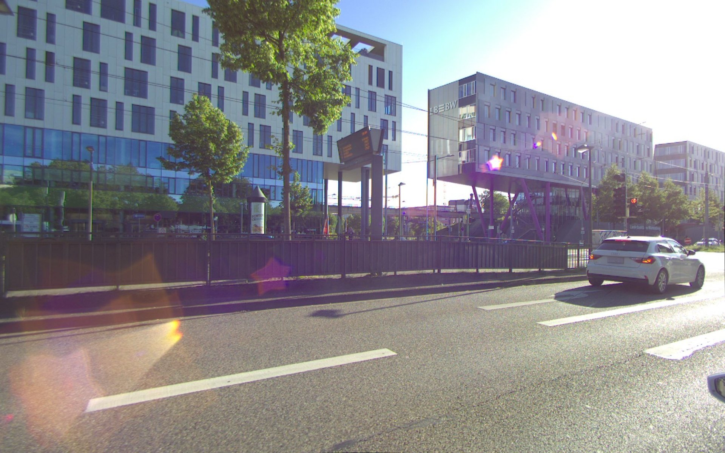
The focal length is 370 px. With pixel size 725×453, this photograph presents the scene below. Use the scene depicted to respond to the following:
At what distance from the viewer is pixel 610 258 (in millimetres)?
10019

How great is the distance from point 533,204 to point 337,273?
77.4m

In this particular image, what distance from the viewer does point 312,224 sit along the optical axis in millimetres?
47006

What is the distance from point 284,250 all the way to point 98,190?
37537 millimetres

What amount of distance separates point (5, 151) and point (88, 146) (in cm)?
2625

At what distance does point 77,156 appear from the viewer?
35.3m

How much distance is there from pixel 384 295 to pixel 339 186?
1895 inches

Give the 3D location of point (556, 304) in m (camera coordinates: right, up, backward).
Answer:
(3.78, -1.44, -7.36)

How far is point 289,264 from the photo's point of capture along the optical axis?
7815 millimetres

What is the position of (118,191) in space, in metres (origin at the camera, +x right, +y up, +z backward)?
(-24.50, 3.55, -36.92)

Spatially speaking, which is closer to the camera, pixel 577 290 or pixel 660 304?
pixel 660 304

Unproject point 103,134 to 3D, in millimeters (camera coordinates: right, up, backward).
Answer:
(-25575, 8903, -36334)

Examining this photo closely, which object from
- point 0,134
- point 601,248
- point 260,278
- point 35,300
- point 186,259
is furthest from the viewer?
point 0,134

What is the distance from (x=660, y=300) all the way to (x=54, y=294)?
1154 cm

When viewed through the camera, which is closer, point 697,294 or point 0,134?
point 697,294

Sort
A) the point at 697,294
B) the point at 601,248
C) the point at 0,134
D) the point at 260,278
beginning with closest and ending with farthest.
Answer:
1. the point at 260,278
2. the point at 697,294
3. the point at 601,248
4. the point at 0,134

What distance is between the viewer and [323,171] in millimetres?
57970

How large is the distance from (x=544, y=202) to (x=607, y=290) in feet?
229

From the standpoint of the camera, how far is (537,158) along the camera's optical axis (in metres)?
70.8

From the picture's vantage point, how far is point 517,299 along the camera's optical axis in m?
7.74

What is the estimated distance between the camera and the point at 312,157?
47.4 m

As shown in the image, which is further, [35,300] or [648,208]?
[648,208]

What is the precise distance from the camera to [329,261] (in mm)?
8248
